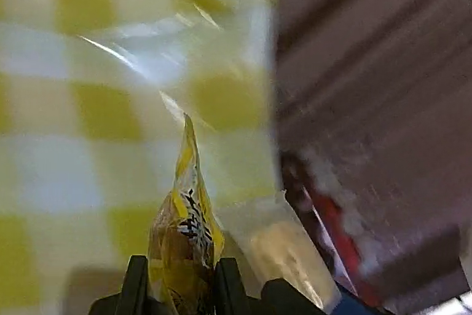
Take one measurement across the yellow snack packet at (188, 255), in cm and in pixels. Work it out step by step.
Actual size ≈ 2.1 cm
Endpoints: (148, 251), (217, 259)
Size in pixels = √((217 - 148)² + (259 - 251)²) = 69 px
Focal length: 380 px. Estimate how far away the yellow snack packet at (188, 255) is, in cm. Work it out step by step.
Depth = focal length × actual size / size in pixels = 380 × 2.1 / 69 = 11.6 cm
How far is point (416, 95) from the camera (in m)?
1.322
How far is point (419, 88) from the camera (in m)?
1.310
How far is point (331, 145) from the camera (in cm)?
163.7
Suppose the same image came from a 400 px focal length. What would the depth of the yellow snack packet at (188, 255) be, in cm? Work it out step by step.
Depth = focal length × actual size / size in pixels = 400 × 2.1 / 69 = 12.2 cm
